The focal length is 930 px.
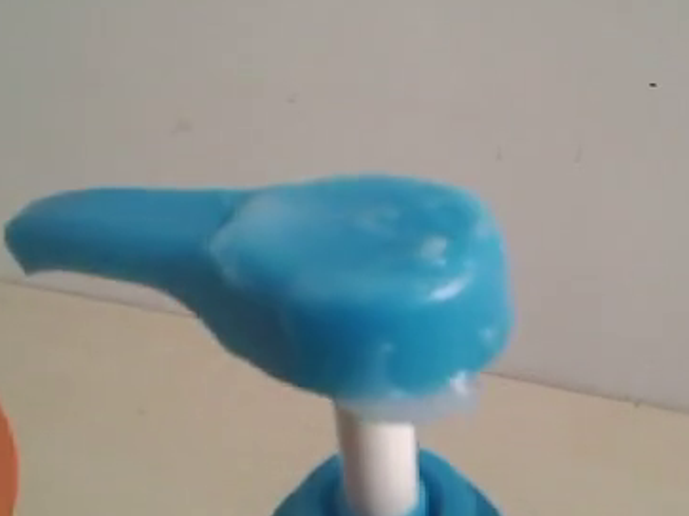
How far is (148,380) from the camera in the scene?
1.569ft

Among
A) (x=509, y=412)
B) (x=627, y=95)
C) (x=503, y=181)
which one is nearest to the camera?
(x=627, y=95)

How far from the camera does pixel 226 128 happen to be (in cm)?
42.4

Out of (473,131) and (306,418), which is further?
(306,418)

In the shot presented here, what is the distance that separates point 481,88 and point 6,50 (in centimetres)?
23.2

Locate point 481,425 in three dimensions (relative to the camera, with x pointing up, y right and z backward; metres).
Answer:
(-0.075, 0.061, -0.426)

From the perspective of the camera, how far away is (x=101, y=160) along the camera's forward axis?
0.465 m

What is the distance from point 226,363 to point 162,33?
17.3 cm

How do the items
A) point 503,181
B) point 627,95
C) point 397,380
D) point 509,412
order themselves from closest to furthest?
point 397,380
point 627,95
point 503,181
point 509,412

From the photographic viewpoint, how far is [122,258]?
4.69 inches

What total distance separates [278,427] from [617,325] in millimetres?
161

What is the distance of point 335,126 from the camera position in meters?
0.403

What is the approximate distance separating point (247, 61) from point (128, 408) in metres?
0.307

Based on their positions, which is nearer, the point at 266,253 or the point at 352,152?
the point at 266,253

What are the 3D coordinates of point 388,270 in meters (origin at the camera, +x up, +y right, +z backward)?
(-0.001, 0.005, -0.101)

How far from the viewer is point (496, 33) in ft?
1.144

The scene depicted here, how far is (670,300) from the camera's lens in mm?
387

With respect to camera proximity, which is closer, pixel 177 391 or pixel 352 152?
pixel 352 152

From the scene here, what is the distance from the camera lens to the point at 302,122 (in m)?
0.408

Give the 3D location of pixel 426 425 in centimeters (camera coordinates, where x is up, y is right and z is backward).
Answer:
(-7.6, 3.7, -43.1)

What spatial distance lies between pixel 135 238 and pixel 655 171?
0.919ft

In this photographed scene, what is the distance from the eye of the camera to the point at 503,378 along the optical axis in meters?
0.450

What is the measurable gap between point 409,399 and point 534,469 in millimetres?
323
